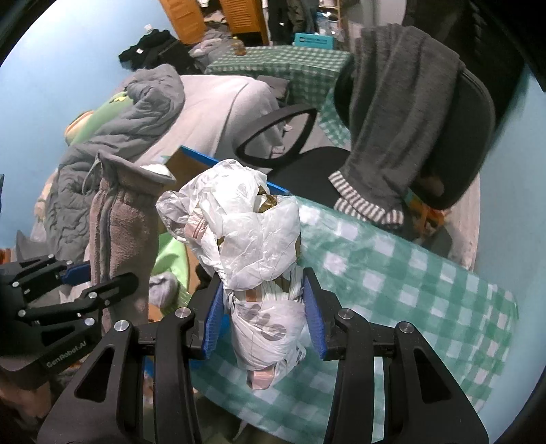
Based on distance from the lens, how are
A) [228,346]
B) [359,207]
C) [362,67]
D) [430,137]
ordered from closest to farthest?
1. [228,346]
2. [430,137]
3. [362,67]
4. [359,207]

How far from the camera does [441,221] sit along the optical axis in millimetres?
626

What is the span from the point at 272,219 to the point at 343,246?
0.831 feet

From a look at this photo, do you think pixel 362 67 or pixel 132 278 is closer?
pixel 132 278

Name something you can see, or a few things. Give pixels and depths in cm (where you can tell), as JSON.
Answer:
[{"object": "crumpled white plastic bag", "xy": [245, 236], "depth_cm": 9.4}, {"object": "green checked tablecloth", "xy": [392, 273], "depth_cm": 28.0}, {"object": "black office chair", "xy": [454, 102]}]

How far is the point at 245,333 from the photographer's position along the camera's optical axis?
0.096 m

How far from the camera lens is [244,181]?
105mm

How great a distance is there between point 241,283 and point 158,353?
5.0cm

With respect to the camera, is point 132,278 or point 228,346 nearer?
point 132,278

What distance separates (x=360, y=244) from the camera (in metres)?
0.310

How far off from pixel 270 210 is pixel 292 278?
0.039 meters

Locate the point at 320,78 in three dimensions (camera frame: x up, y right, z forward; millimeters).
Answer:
(936, 367, 1115)

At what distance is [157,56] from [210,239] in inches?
76.46

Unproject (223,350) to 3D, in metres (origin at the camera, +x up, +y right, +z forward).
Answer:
(-0.209, -0.066, 0.291)

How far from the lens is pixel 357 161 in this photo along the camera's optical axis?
0.577 m

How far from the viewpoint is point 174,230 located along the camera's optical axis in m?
0.118

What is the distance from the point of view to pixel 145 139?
3.012ft

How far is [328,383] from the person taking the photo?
23.6 cm
